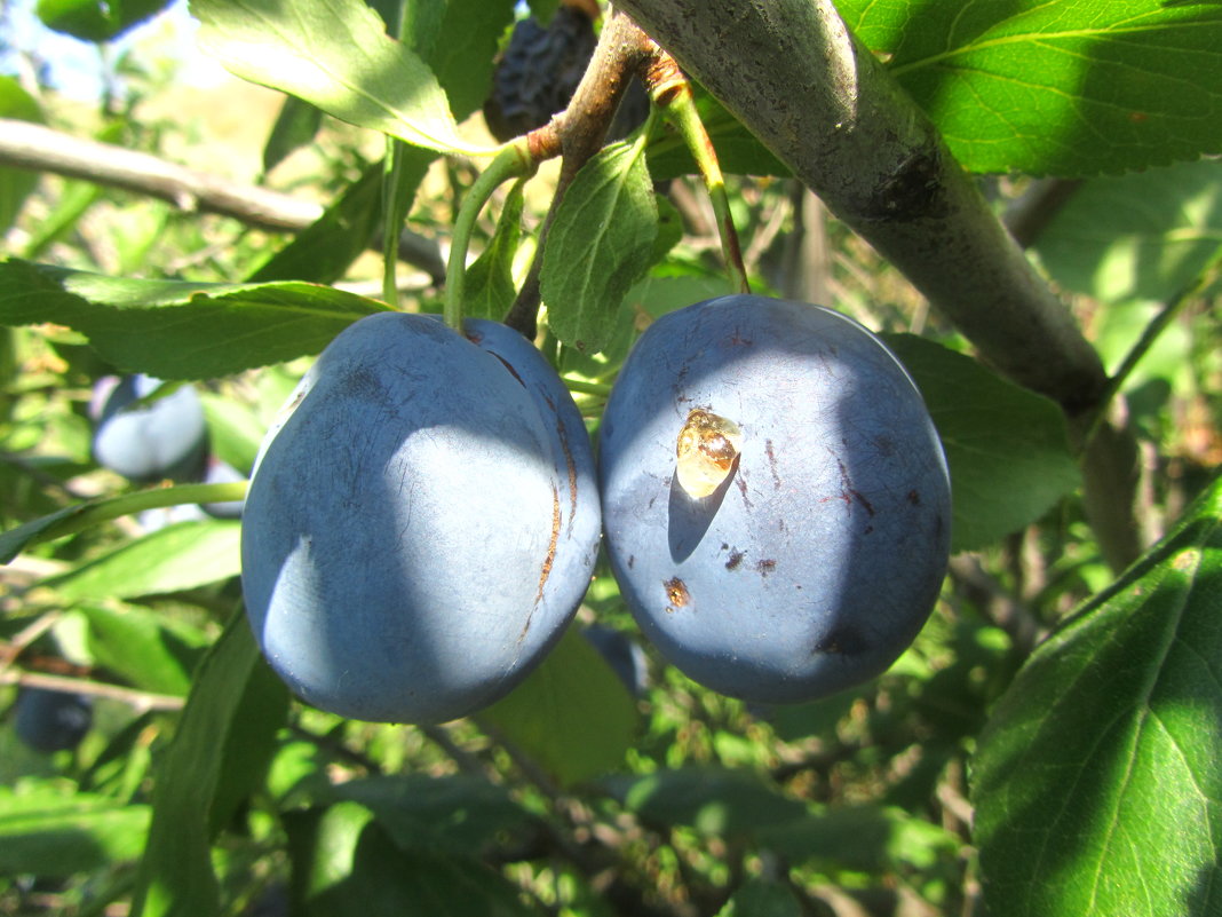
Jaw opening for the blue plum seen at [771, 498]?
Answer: 3.9cm
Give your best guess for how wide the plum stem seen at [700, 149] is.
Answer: 0.2cm
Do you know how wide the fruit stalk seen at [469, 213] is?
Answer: 0.2cm
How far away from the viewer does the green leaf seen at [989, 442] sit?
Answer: 17.5cm
